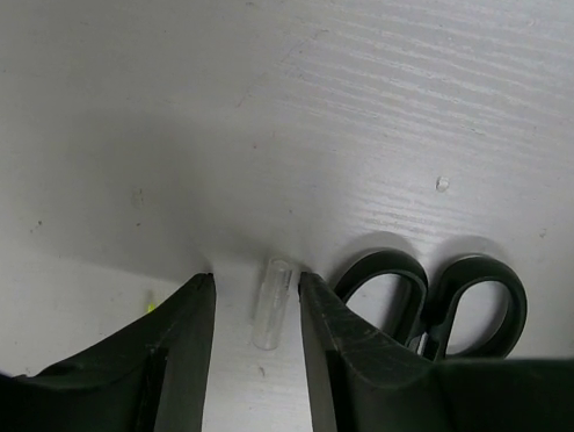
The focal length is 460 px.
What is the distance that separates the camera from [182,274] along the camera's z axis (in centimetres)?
14.7

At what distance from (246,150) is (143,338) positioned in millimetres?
59

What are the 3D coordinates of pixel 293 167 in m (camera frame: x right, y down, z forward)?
(0.002, -0.013, 0.129)

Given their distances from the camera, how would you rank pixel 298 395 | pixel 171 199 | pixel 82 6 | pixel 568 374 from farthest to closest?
pixel 298 395 > pixel 171 199 > pixel 82 6 > pixel 568 374

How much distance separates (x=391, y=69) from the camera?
11.6cm

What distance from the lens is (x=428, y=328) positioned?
0.493ft

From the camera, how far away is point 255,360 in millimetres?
165

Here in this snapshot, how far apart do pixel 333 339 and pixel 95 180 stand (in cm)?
8.5

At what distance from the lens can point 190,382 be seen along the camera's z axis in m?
0.107

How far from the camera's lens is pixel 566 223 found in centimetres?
13.7

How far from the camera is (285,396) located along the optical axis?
6.87 inches

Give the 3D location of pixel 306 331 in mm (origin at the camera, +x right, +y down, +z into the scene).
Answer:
(6, 33, 127)

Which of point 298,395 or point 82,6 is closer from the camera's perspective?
point 82,6

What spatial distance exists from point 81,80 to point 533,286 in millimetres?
149

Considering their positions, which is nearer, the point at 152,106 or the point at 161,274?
the point at 152,106

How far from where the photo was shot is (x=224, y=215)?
0.446 feet

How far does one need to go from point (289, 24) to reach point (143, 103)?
4.3cm
